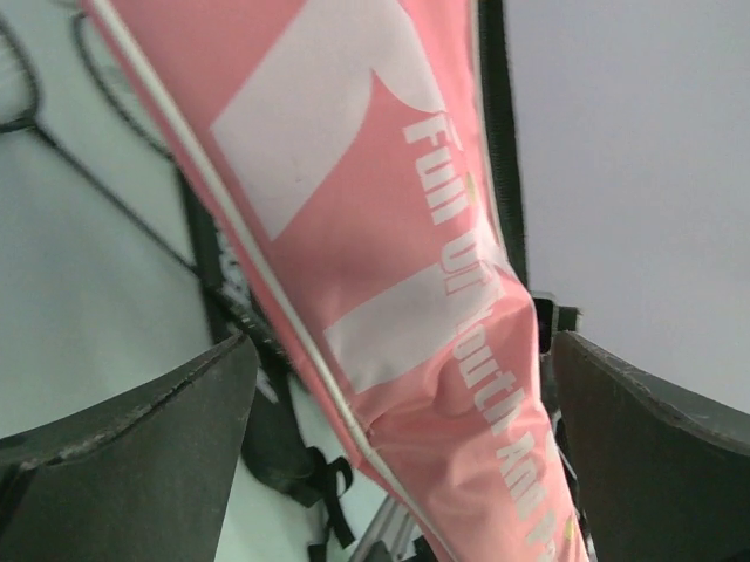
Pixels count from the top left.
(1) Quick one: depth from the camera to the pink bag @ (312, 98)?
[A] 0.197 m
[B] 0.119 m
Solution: [B]
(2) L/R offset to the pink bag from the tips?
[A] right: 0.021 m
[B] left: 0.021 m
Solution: [B]
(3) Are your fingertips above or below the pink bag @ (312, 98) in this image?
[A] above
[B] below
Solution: [B]
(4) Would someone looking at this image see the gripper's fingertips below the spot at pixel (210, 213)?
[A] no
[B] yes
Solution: [B]
